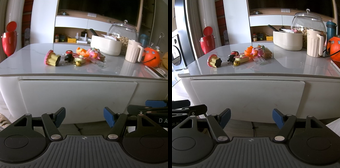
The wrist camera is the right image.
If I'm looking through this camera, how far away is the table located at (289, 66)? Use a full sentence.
The table located at (289, 66) is at a depth of 34.0 centimetres.
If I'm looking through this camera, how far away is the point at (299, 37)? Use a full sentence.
The point at (299, 37) is at a depth of 47.5 centimetres.
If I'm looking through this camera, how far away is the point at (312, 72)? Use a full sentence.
The point at (312, 72) is at a depth of 30.2 centimetres.
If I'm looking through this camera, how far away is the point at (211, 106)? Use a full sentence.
The point at (211, 106) is at a depth of 43.9 centimetres.
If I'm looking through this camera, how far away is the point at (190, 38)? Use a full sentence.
The point at (190, 38) is at a depth of 138.0 centimetres.
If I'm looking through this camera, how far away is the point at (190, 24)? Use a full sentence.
The point at (190, 24) is at a depth of 123.9 centimetres.
